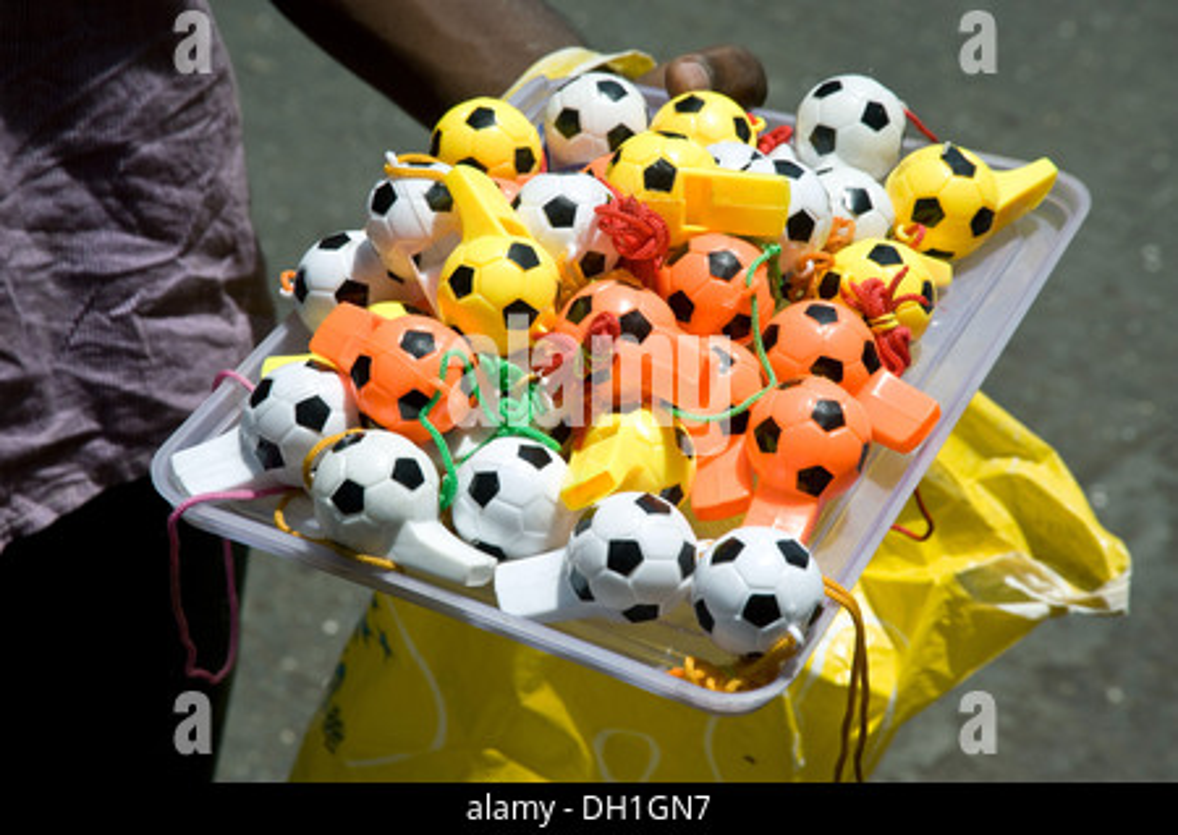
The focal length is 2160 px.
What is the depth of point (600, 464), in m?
0.746
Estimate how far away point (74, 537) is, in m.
0.853
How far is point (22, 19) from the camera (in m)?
0.767
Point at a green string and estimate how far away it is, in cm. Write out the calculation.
Position in the image: (530, 399)
Edges: (430, 433), (760, 336)
Size in the image = √((760 − 430)² + (433 − 336)²) = 344 px
Physical size ≈ 12.2 cm
Distance from the camera = focal length × physical size ÷ size in the image = 2160 × 12.2 ÷ 344 = 76.6 cm
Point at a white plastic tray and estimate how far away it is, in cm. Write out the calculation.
Position in the image: (836, 535)
Edges: (200, 527), (1071, 236)
Size in the image = √((1071 − 200)² + (527 − 236)²) = 918 px
Physical size ≈ 34.1 cm
Distance from the camera = focal length × physical size ÷ size in the image = 2160 × 34.1 ÷ 918 = 80.2 cm
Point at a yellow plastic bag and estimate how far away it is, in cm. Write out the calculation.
Position in the image: (797, 734)
Edges: (294, 773), (1119, 545)
Size in the image = √((1119 − 294)² + (773 − 545)²) = 856 px
Physical size ≈ 35.4 cm
Distance from the camera = focal length × physical size ÷ size in the image = 2160 × 35.4 ÷ 856 = 89.3 cm
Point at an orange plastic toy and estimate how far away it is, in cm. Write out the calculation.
Position in the image: (812, 422)
Edges: (715, 519), (873, 336)
Size in the image = √((873 − 715)² + (519 − 336)²) = 242 px
Physical size ≈ 8.5 cm
Distance from the camera = focal length × physical size ÷ size in the image = 2160 × 8.5 ÷ 242 = 75.9 cm
